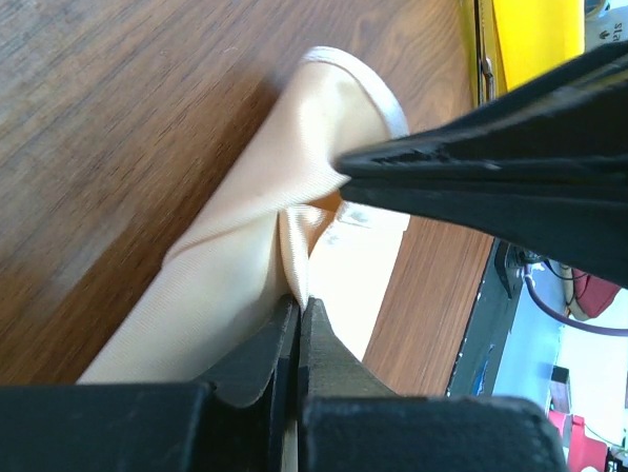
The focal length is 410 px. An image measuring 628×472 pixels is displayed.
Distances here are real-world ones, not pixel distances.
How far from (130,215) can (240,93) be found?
0.174ft

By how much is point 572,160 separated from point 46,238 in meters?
0.107

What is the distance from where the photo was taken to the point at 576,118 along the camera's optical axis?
0.066 meters

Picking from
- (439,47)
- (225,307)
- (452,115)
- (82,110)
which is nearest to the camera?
(82,110)

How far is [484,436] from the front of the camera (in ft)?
0.101

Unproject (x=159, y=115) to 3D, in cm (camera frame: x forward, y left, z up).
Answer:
(11.1, 4.2, 3.2)

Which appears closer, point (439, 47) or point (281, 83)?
point (281, 83)

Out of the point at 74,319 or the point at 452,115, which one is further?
the point at 452,115

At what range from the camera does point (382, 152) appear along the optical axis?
9.5 centimetres

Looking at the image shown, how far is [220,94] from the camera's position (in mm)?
126

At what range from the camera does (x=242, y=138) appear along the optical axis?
13.4 centimetres

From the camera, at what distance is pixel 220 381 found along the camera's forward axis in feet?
0.246

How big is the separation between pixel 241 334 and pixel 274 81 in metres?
0.086

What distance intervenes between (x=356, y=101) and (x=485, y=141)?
0.050 metres

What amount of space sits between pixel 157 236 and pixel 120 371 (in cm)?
3.6

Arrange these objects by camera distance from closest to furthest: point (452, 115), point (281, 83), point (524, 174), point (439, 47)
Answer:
point (524, 174) → point (281, 83) → point (439, 47) → point (452, 115)

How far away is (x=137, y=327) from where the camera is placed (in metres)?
0.107

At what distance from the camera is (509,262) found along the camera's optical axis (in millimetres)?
402

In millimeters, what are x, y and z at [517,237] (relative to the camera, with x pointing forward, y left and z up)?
(78, -39, 0)

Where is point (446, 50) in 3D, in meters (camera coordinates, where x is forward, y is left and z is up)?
(0.259, -0.085, 0.119)

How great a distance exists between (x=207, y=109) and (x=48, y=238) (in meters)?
0.056

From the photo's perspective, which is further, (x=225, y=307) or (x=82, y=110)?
(x=225, y=307)

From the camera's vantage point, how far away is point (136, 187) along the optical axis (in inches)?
4.25
